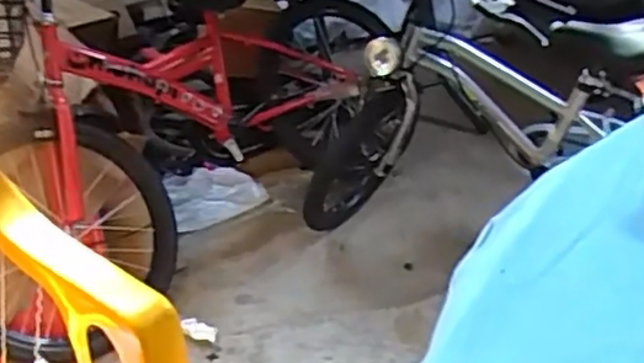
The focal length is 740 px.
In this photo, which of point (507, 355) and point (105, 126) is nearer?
point (507, 355)

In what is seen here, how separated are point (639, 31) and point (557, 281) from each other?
1103 mm

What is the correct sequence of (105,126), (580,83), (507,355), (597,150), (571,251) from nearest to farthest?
1. (507,355)
2. (571,251)
3. (597,150)
4. (580,83)
5. (105,126)

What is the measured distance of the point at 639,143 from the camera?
0.603 meters

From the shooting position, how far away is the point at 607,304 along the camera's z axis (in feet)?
1.486

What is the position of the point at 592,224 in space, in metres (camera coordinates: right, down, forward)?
(0.190, 0.030, 0.513)

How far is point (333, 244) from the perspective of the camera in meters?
1.855

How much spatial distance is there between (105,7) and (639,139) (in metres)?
2.028

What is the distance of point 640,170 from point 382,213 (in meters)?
1.381

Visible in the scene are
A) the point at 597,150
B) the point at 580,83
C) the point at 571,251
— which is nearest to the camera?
the point at 571,251

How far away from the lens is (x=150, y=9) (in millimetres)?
2834

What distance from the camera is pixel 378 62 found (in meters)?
1.484

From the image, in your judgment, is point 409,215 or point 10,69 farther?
point 409,215

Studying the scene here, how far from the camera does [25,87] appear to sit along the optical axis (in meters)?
1.673

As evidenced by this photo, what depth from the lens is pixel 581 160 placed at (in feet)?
1.916

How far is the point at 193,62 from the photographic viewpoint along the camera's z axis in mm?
1807

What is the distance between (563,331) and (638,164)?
20.1 centimetres

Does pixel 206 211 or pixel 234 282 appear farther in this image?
pixel 206 211

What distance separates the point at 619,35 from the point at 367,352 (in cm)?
81.9

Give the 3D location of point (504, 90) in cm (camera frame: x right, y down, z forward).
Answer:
(39.7, -19.8, 160.4)

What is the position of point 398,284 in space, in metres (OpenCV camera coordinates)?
(0.178, 0.241, 1.718)

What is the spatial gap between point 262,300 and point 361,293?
0.228 meters

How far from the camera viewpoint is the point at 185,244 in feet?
6.265
